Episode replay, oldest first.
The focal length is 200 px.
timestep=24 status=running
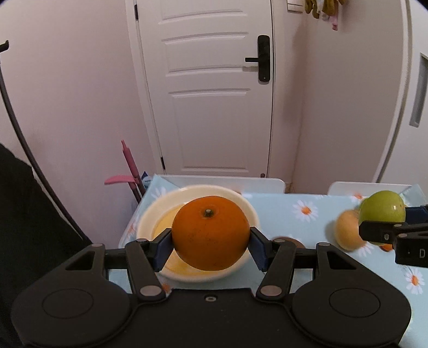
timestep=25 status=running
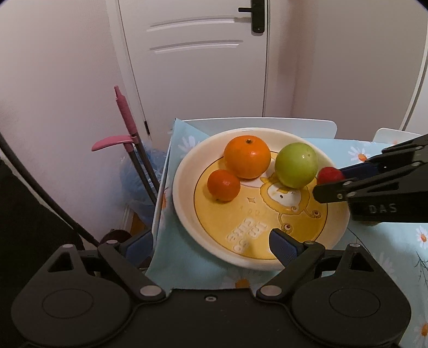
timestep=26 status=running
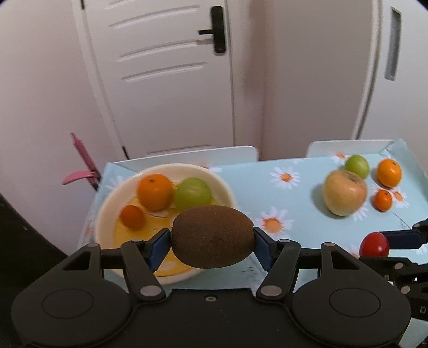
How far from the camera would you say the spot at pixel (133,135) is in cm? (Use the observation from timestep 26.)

125.2 cm

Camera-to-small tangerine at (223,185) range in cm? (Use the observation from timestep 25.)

21.1 cm

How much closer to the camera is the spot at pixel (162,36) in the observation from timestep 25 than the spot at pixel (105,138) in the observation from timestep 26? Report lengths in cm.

28.6 cm

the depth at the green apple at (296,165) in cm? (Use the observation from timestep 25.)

20.9 cm

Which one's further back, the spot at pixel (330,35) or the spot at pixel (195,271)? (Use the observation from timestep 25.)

The spot at pixel (330,35)

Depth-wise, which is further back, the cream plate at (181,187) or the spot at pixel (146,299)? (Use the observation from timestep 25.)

The cream plate at (181,187)

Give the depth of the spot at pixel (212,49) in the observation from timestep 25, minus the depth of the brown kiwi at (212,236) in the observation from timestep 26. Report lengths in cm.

81.5 cm

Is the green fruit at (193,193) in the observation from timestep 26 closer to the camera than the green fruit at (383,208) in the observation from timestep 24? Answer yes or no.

No

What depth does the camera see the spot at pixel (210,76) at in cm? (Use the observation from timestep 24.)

107.8 cm

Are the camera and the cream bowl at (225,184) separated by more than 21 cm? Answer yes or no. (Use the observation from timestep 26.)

Yes

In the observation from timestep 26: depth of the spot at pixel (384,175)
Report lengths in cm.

28.5 cm

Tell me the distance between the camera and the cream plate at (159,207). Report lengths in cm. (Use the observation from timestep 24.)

36.5 cm

